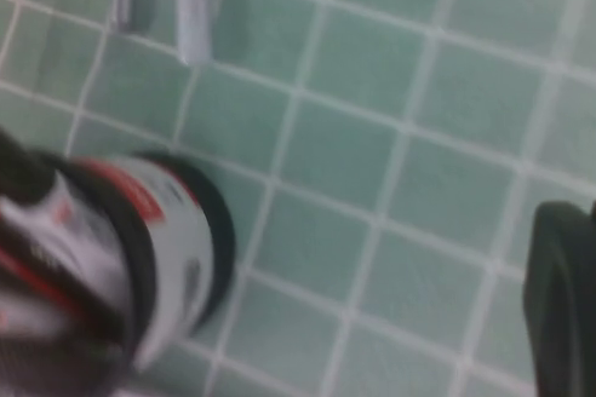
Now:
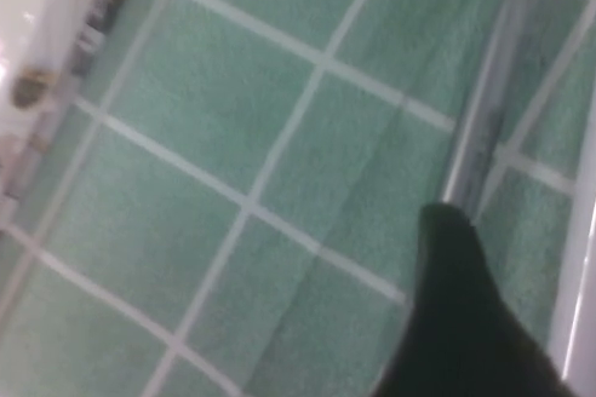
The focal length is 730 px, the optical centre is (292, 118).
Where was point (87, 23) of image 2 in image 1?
out of view
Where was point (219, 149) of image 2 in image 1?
out of view
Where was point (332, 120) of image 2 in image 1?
out of view
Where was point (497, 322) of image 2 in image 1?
on the gripper
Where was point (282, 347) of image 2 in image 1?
out of view
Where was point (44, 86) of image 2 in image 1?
out of view
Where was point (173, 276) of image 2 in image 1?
out of view
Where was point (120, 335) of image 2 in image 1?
out of view
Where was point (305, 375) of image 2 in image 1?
out of view
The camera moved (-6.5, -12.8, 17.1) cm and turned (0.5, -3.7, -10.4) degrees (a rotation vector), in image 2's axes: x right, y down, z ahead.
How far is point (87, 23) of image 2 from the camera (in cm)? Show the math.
In image 1: out of view, so can't triangulate
Depth by eye ≈ 19.5 cm
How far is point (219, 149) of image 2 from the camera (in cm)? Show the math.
In image 1: out of view, so can't triangulate
Depth by eye ≈ 18.3 cm
